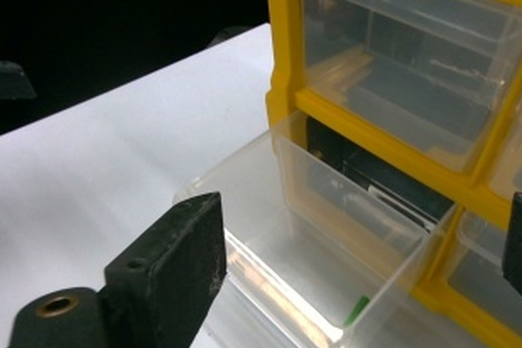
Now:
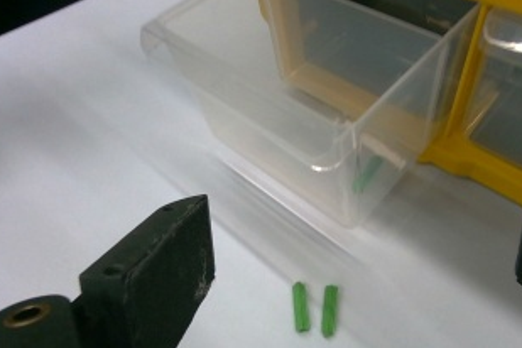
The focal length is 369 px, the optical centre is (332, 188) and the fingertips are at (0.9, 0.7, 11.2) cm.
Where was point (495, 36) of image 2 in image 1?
[468, 232]
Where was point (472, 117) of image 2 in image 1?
[449, 268]
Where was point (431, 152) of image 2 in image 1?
[415, 294]
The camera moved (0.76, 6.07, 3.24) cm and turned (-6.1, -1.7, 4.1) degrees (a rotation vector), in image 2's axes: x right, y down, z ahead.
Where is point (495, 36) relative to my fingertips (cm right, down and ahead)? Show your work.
In image 1: (468, 232)
Lens distortion: small
With the camera's turn undone = (468, 232) rotated by (6.1, 1.7, -4.1) degrees = (481, 183)
Parallax in y = 183 − 36 = 147 px
Pixels from centre = 183 − 188 = -5 px
Depth = (focal length × move down − pixels from centre × move ahead) / parallax = (369 × 6.07 − (-5) × 3.24) / 147 = (2239.83 − (-16.2)) / 147 = 2256.03 / 147 = 15.3 cm
Right of the camera = (x − centre x) × depth / focal length = (495 − 332) × 15.3 / 369 = 6.8 cm
Down from the camera = (y − centre y) × depth / focal length = (36 − 188) × 15.3 / 369 = -6.3 cm
Offset = (right, down, depth) − fingertips = (6.8, -6.3, 15.3) − (0.9, 0.7, 11.2) = (5.9, -7.0, 4.1) cm
Would the fingertips close on that exact spot? no
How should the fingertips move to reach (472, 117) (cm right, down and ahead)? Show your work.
In image 1: (449, 268)
Lens distortion: small
With the camera's turn undone = (449, 268) rotated by (6.1, 1.7, -4.1) degrees = (463, 219)
Parallax in y = 219 − 117 = 102 px
Pixels from centre = 219 − 188 = 31 px
Depth = (focal length × move down − pixels from centre × move ahead) / parallax = (369 × 6.07 − 31 × 3.24) / 102 = (2239.83 − 100.44) / 102 = 2139.39 / 102 = 21.0 cm
Right of the camera = (x − centre x) × depth / focal length = (472 − 332) × 21.0 / 369 = 8.0 cm
Down from the camera = (y − centre y) × depth / focal length = (117 − 188) × 21.0 / 369 = -4.0 cm
Offset = (right, down, depth) − fingertips = (8.0, -4.0, 21.0) − (0.9, 0.7, 11.2) = (7.1, -4.7, 9.8) cm
Would the fingertips close on that exact spot? no
